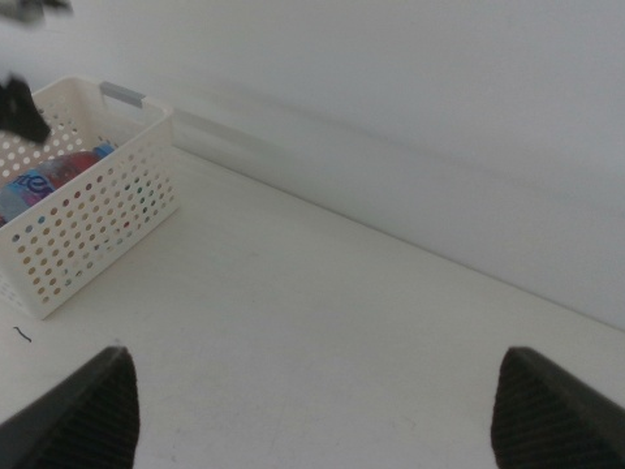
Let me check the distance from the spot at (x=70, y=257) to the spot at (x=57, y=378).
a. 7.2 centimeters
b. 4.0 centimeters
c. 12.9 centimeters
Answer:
c. 12.9 centimeters
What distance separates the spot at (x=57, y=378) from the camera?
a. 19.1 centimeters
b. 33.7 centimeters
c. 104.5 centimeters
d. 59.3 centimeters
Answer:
d. 59.3 centimeters
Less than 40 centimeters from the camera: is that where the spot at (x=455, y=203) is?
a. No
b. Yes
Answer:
a. No
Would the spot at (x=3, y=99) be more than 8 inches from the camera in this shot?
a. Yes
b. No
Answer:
a. Yes
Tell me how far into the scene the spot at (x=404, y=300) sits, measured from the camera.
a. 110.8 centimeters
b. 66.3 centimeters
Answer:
b. 66.3 centimeters
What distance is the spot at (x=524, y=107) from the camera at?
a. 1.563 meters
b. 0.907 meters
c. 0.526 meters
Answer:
c. 0.526 meters
